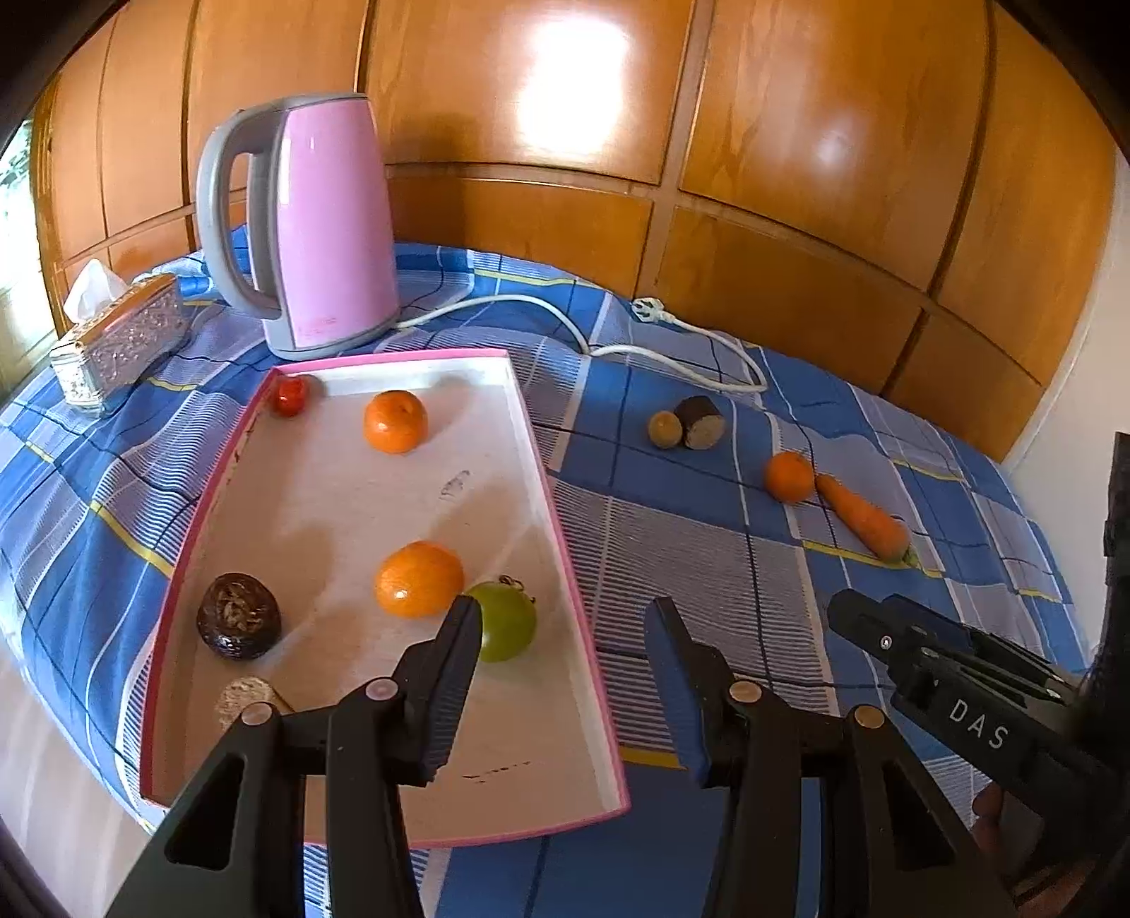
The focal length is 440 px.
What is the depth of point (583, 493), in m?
0.262
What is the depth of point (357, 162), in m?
0.245
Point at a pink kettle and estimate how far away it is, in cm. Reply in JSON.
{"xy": [318, 226], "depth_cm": 25.7}
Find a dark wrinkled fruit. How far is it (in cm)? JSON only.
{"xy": [238, 624], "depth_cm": 14.0}
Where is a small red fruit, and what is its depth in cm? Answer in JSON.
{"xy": [289, 395], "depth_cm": 26.1}
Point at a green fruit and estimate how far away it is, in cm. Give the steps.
Pixel: (506, 622)
Edges: (497, 579), (513, 657)
Span in pixels = √((513 − 497)² + (657 − 579)²) = 80 px
True span ≈ 3.2 cm
Depth = focal length × true span / span in pixels = 440 × 3.2 / 80 = 17.6 cm
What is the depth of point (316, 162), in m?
0.220
